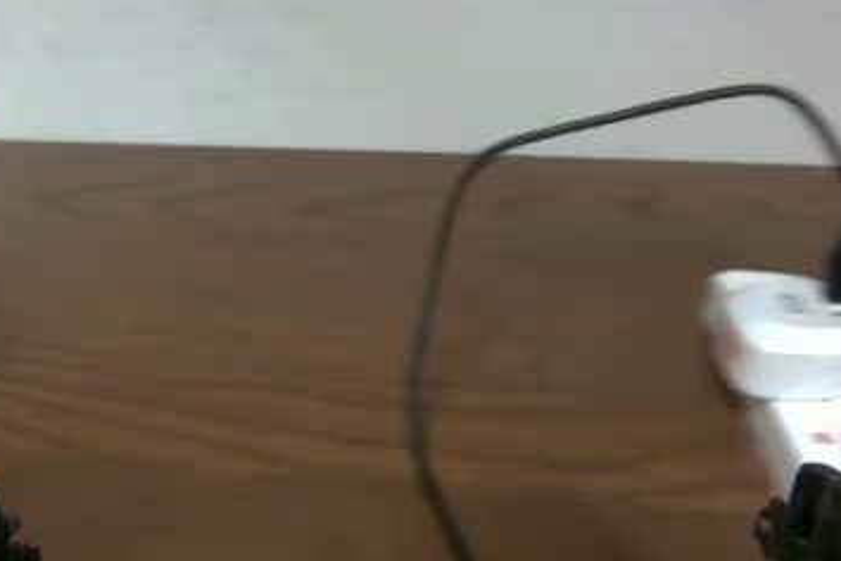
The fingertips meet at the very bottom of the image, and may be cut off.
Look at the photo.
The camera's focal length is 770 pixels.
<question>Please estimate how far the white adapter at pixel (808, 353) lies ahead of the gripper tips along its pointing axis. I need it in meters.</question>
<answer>0.195 meters</answer>
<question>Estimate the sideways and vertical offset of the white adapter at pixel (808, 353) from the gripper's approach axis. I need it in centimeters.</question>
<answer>right by 17.2 centimeters; down by 8.9 centimeters</answer>
